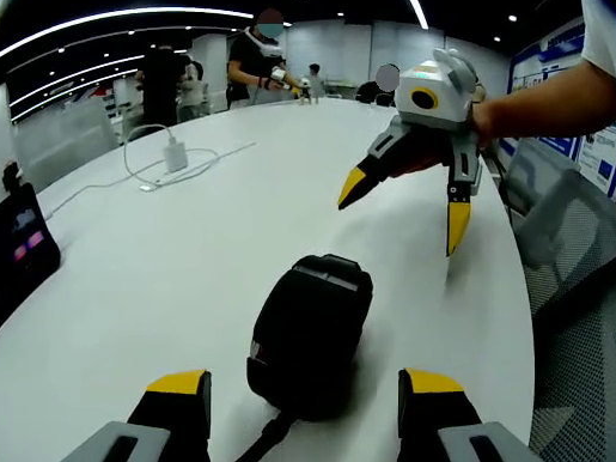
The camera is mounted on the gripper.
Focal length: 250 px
When the surface at (413, 222) and the surface at (209, 259) are compared by distance to the camera, the closer is the surface at (209, 259).
Of the surface at (200, 265) and the surface at (156, 342), the more remote from the camera is the surface at (200, 265).
The Euclidean distance from the surface at (156, 342) to the surface at (109, 244) measures 191 mm.
The surface at (511, 305) is at a depth of 195 mm.
A string stretched from the surface at (511, 305) to the surface at (413, 222) would measure 166 mm.
Between the surface at (200, 265) and the surface at (209, 259), the distance is 12 mm.
Between the surface at (109, 244) and the surface at (252, 111), the lens is nearest to the surface at (109, 244).
